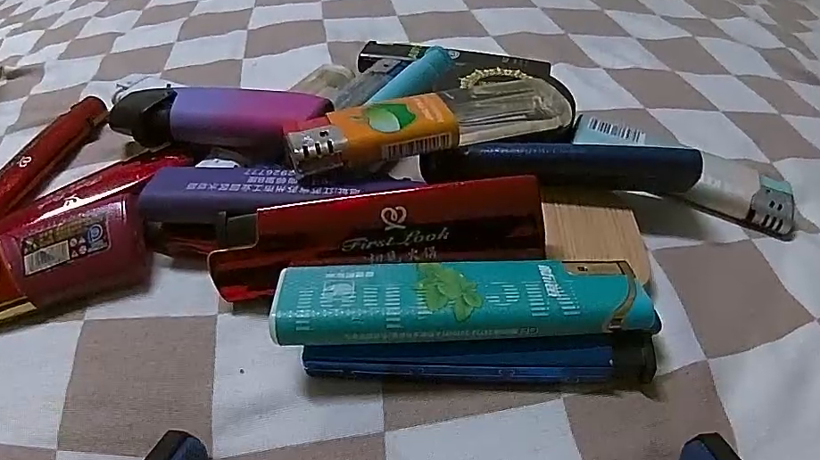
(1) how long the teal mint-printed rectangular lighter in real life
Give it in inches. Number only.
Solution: 3.2
